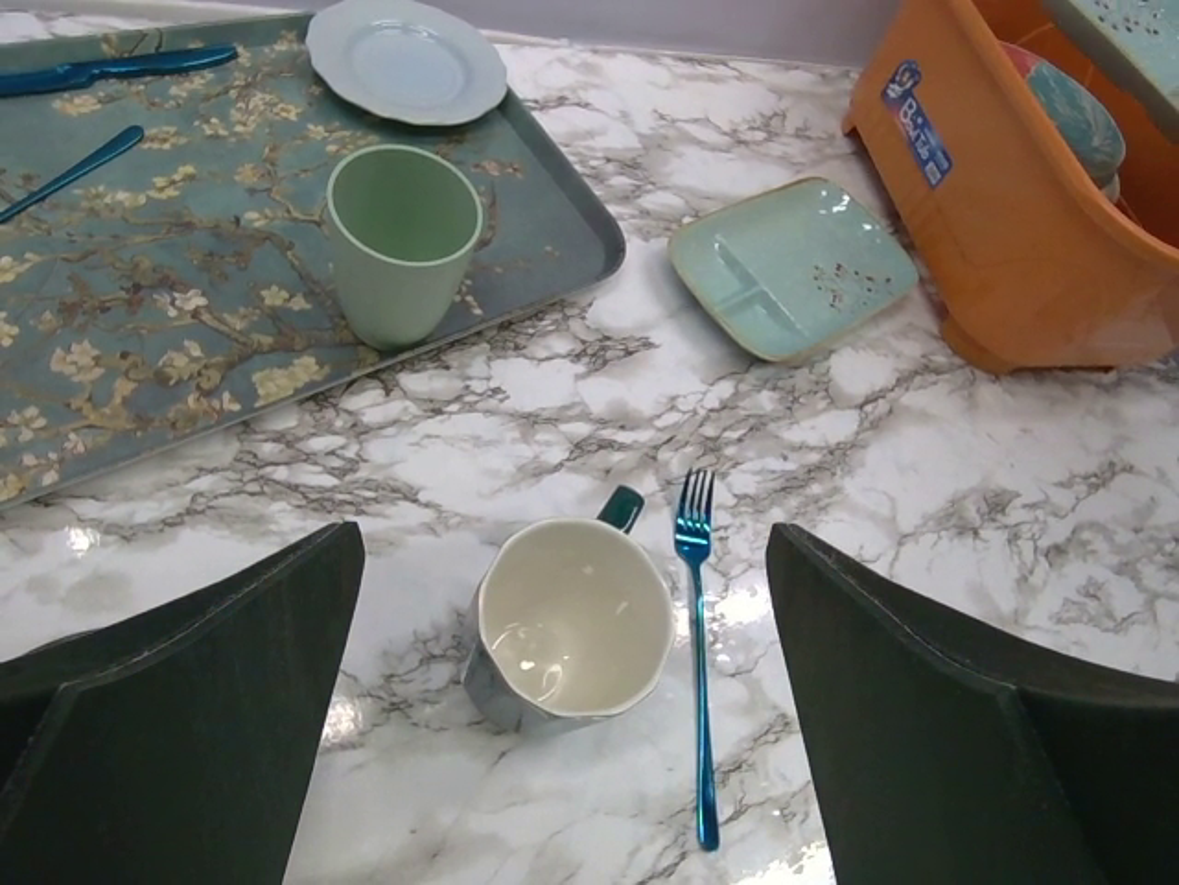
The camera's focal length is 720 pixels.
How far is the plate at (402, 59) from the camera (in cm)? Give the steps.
Real span ~ 14.6 cm
Edge pixels: (312, 62), (501, 62)
Span in pixels = 501 - 312 = 189 px
Distance = focal length * real span / span in pixels = 720 * 14.6 / 189 = 55.6 cm
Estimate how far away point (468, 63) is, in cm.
57.5
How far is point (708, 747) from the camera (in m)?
0.397
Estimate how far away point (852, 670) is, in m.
0.103
